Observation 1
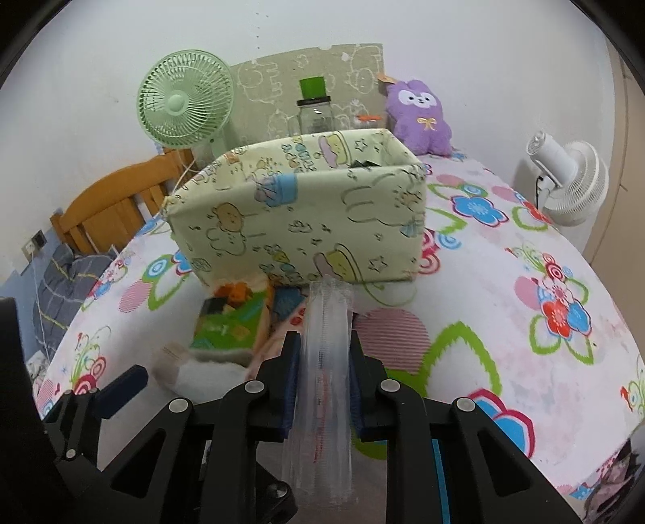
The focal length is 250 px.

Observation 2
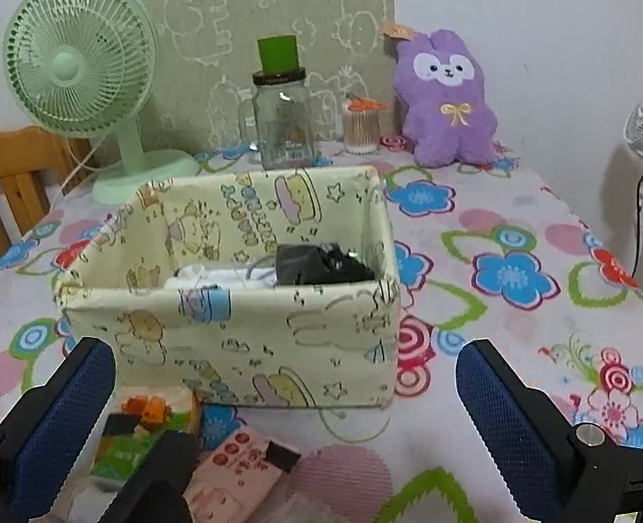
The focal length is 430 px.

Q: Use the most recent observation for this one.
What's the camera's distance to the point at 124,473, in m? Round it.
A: 0.20
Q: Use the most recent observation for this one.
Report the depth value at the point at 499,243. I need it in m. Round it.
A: 0.40
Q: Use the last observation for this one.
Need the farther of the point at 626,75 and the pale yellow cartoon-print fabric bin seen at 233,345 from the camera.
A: point at 626,75
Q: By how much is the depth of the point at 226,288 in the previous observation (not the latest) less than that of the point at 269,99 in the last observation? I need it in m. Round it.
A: 0.33
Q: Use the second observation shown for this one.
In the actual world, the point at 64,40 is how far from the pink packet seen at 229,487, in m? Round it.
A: 0.49
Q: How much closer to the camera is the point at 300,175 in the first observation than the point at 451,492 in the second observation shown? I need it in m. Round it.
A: 0.06
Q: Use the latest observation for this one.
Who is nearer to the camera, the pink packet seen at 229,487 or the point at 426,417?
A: pink packet seen at 229,487
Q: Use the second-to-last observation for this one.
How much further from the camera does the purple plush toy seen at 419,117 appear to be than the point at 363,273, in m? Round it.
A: 0.23
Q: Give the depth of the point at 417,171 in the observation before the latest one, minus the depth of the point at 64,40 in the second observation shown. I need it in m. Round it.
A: -0.25
